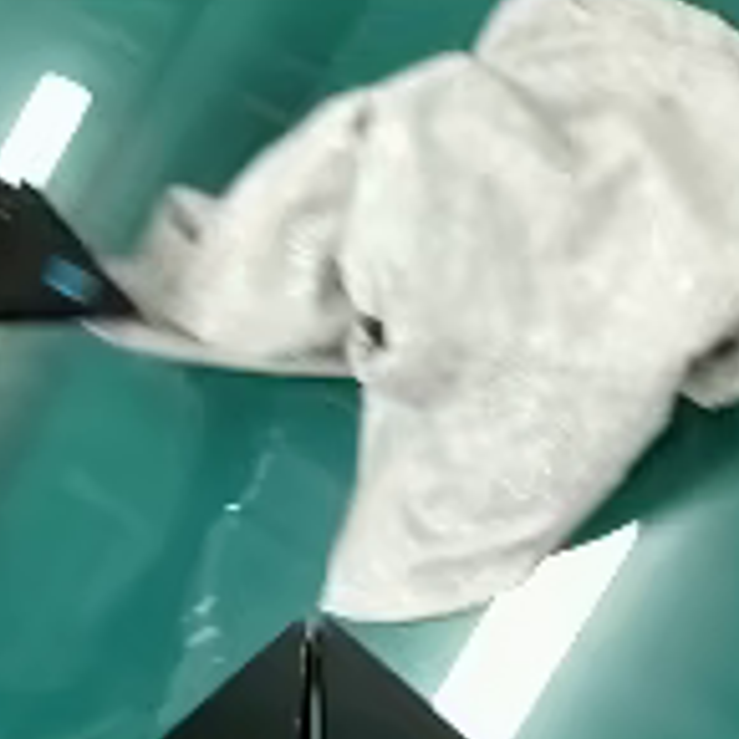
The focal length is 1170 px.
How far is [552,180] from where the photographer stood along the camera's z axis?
42.4 centimetres

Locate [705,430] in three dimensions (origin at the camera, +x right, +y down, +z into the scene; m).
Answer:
(0.129, 0.024, 0.468)

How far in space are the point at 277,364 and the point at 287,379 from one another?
37mm

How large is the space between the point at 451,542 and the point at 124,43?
0.353 m

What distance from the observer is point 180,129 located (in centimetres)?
62.1

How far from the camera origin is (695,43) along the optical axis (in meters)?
0.457

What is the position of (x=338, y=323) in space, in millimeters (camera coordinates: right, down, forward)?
(-13, -19, 489)

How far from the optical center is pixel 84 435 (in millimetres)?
593

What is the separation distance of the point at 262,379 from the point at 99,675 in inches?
6.49

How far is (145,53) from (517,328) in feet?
1.047

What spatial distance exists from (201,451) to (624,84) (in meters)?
0.250

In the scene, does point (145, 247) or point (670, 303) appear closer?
point (670, 303)

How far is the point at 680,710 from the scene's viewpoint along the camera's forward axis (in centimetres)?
44.0

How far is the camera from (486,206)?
42.7 centimetres

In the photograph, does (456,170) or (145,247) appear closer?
(456,170)

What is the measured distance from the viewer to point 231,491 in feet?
1.793

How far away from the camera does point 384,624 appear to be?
0.499 metres

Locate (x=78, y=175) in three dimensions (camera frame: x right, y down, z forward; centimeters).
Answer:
(-16.0, -10.7, 64.4)

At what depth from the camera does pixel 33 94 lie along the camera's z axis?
0.675 meters

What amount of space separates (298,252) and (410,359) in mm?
74

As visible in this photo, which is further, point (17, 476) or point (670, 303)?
point (17, 476)
